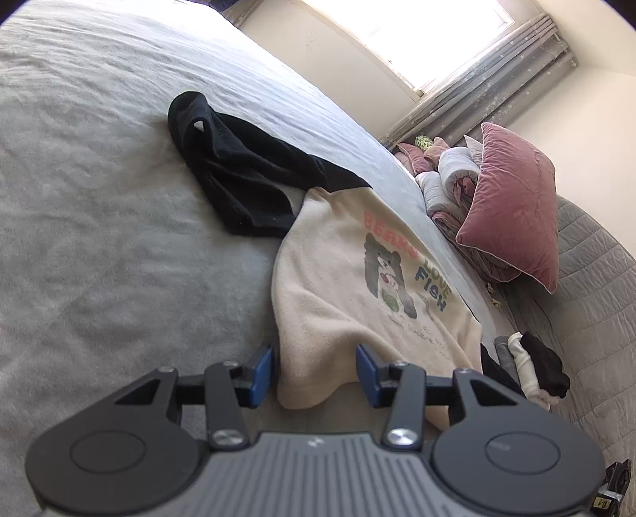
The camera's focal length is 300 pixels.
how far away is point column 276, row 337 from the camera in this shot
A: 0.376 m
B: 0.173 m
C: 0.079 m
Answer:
B
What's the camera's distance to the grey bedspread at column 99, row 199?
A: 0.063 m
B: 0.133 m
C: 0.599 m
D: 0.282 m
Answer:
B
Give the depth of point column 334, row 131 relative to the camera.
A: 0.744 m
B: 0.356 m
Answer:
A
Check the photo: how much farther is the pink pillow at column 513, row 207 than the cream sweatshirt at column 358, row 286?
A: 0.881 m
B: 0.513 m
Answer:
B
